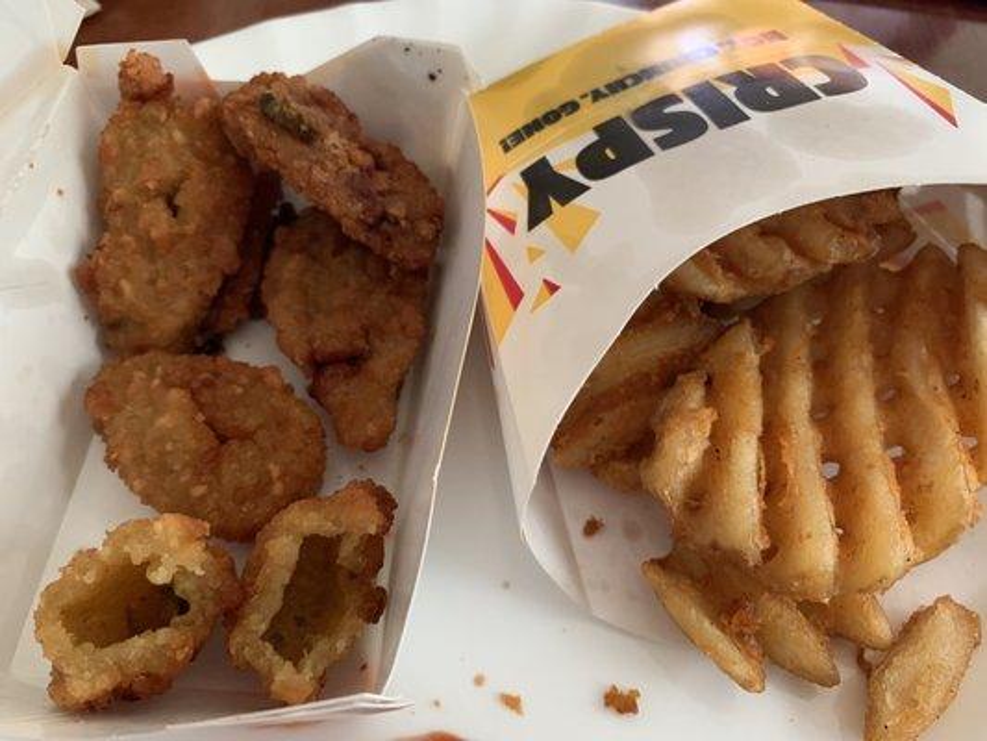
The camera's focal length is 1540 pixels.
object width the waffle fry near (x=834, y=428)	52 mm
